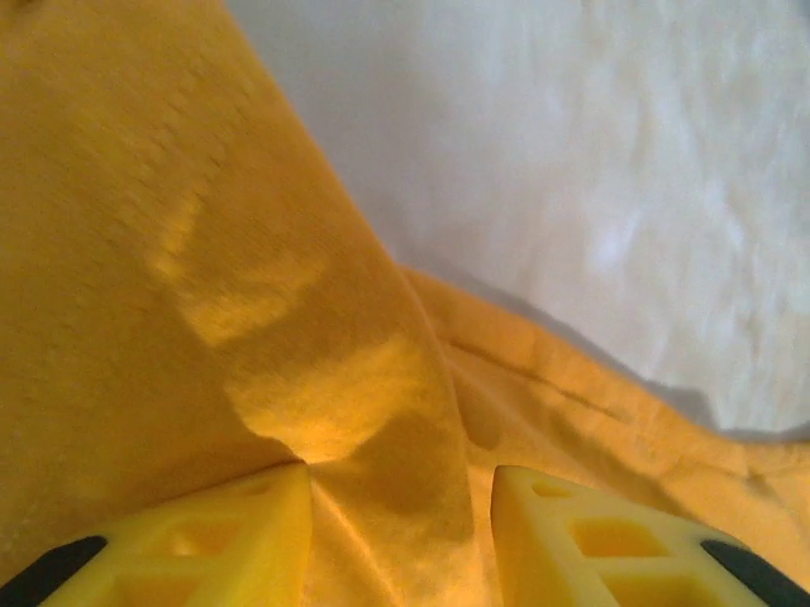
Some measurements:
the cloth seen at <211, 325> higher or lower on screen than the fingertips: higher
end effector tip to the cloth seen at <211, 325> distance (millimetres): 46
